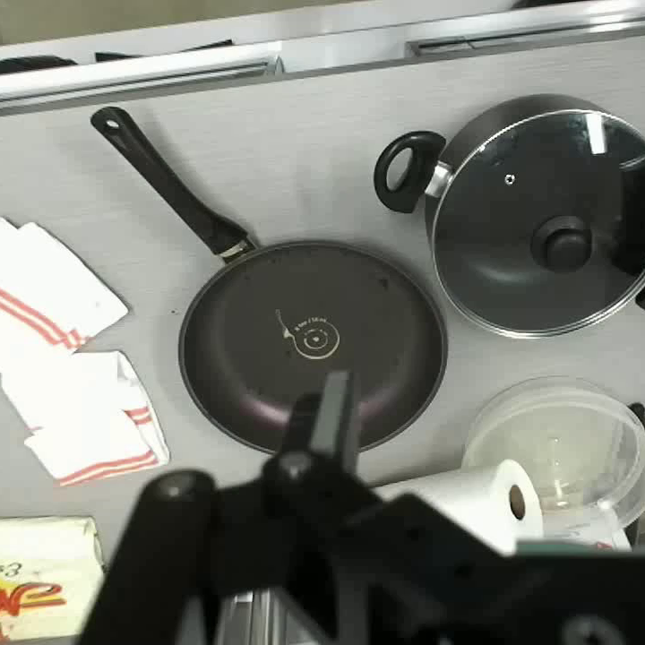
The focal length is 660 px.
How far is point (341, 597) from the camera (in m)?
0.10
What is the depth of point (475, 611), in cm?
7.9
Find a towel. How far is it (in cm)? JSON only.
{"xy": [78, 397], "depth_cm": 82.0}
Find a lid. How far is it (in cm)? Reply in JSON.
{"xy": [556, 200], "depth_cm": 64.8}
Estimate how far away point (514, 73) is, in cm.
67.0
